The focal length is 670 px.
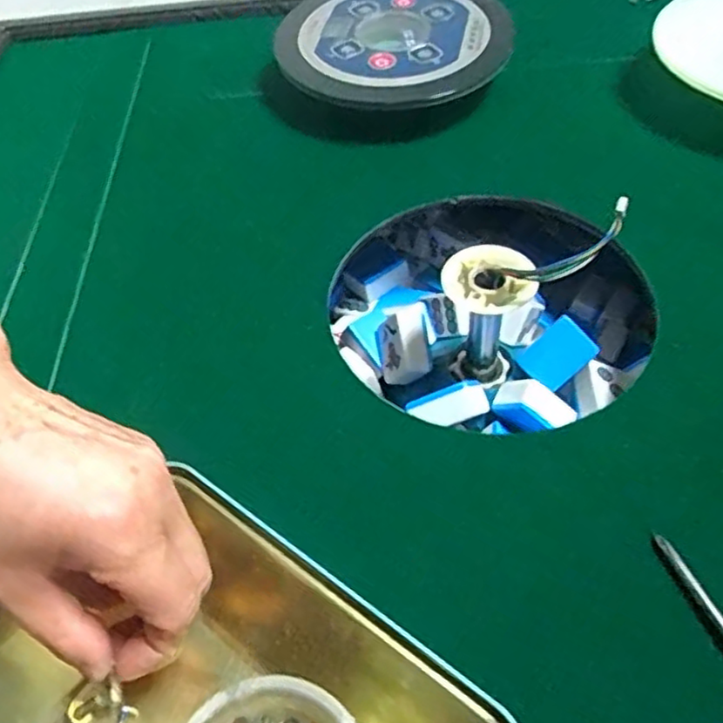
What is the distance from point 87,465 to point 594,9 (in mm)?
600

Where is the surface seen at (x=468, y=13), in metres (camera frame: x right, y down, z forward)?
(0.086, -0.279, 0.541)

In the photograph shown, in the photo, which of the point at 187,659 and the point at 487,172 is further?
the point at 487,172

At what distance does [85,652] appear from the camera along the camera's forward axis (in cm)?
25.2

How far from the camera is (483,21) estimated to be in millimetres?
539

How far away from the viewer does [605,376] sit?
44.0 cm

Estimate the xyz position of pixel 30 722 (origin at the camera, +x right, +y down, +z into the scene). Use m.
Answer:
(-0.137, 0.150, 0.279)

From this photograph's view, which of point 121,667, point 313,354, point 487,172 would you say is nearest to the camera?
point 121,667

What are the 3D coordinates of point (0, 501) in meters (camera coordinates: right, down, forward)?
(-0.120, 0.046, 0.223)

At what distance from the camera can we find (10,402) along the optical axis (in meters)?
0.245

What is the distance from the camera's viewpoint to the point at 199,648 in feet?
0.976

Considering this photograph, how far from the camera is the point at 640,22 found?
0.596 m

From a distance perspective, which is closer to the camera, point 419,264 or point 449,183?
point 449,183

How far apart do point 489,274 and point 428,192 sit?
0.101 metres

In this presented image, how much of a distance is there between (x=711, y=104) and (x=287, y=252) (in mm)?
328

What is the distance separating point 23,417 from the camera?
243 mm

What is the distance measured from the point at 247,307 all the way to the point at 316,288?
0.045m

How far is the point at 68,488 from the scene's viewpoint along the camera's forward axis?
0.227 meters

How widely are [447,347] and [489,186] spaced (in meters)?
0.119

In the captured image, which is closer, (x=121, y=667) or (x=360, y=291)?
(x=121, y=667)

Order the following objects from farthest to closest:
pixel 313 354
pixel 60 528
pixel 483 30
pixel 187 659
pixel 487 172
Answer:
1. pixel 483 30
2. pixel 487 172
3. pixel 313 354
4. pixel 187 659
5. pixel 60 528

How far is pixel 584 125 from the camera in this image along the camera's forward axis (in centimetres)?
51.2
